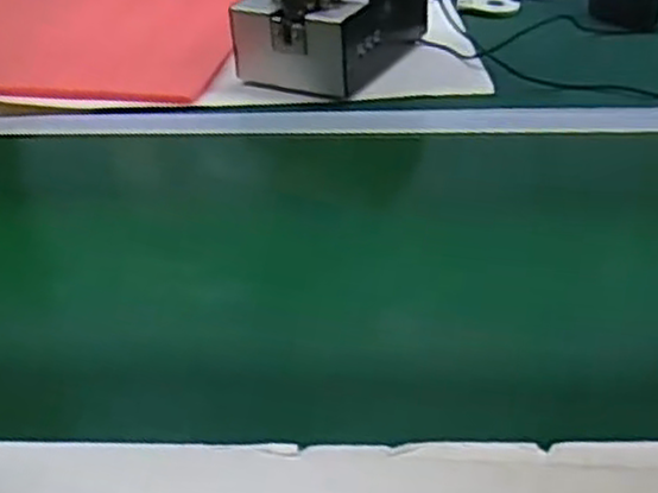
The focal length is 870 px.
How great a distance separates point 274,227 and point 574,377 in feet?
1.698

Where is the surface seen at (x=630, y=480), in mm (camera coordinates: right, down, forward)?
(141, 109, 414)

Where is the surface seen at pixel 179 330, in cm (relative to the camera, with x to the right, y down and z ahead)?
(-25.5, 14.4, 148.2)

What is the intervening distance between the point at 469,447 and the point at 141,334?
112.2 centimetres

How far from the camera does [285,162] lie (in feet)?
4.437

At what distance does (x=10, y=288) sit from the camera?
1469mm

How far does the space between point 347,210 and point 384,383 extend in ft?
0.925

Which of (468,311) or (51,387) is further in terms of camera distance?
(51,387)

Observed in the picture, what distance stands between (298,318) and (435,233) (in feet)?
0.915

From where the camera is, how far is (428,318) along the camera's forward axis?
1.352 m

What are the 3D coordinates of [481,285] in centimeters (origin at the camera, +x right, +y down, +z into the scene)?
(23.2, 5.9, 132.7)

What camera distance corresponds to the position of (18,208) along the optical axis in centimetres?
142.2

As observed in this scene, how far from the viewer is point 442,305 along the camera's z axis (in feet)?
4.400

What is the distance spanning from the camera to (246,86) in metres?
0.838

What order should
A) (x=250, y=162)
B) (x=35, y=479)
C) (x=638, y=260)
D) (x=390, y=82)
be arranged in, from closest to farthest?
(x=35, y=479)
(x=390, y=82)
(x=638, y=260)
(x=250, y=162)

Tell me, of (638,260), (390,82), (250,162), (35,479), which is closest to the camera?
(35,479)

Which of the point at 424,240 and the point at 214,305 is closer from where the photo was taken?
the point at 424,240

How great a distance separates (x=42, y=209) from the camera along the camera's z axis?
1.422m

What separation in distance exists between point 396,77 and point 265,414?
79.3cm

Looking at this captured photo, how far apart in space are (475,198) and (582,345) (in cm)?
27.0

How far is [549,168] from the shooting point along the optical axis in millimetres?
1257

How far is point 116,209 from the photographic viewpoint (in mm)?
1425
